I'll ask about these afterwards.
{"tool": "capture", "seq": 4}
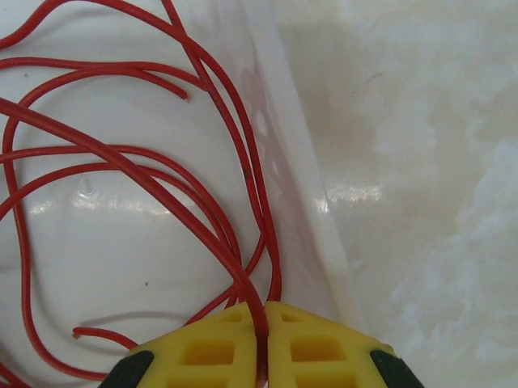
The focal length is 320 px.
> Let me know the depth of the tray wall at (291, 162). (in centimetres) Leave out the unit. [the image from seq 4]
13.7
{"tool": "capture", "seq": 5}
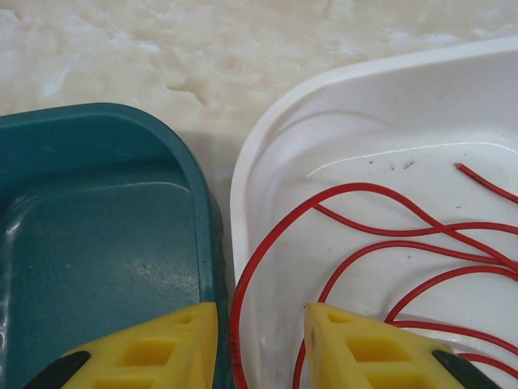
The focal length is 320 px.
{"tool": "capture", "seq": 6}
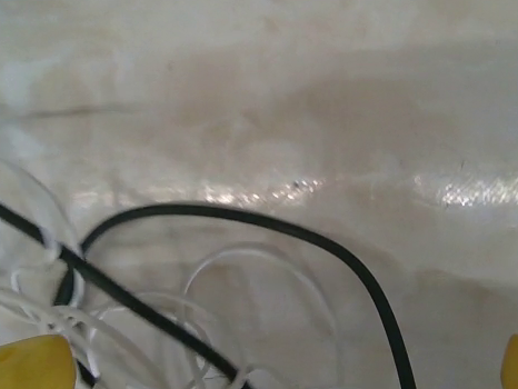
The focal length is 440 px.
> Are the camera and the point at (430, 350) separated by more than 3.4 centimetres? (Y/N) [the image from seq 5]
Y.
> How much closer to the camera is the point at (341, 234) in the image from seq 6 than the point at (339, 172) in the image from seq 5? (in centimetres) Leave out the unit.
4.8
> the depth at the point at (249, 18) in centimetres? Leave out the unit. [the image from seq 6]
12.0
